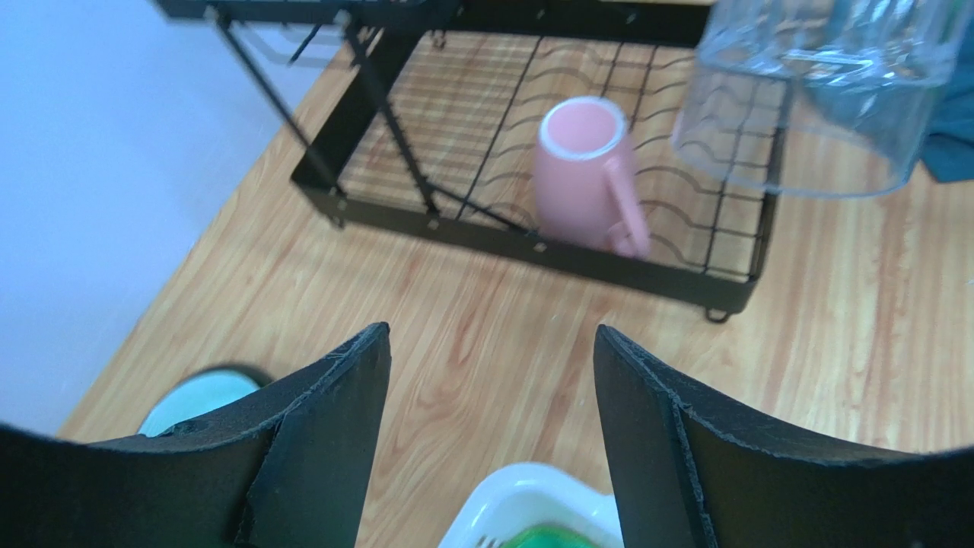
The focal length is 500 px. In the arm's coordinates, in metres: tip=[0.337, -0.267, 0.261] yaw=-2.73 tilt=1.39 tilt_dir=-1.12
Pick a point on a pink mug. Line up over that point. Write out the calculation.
Pink mug: pixel (589, 171)
Spot straight below the gripper: (573, 468)
Offset right in the picture ≈ 0.035 m
Offset up in the picture ≈ 0.169 m
Picture right, in the arm's axes = (cos(yaw), sin(yaw)) = (cos(-2.73), sin(-2.73)) = (-0.916, -0.400)
Picture up, in the arm's axes = (-sin(yaw), cos(yaw)) = (0.400, -0.916)
Move = offset right × picture right + offset up × picture up = 0.035 × (-0.916, -0.400) + 0.169 × (0.400, -0.916) = (0.036, -0.169) m
Target = tip + move = (0.337, -0.267) + (0.036, -0.169) = (0.373, -0.436) m
Distance to move = √(0.036² + (-0.169)²) = 0.173 m
Lined up already (within 0.02 m)? 0.173 ≥ 0.02, so no
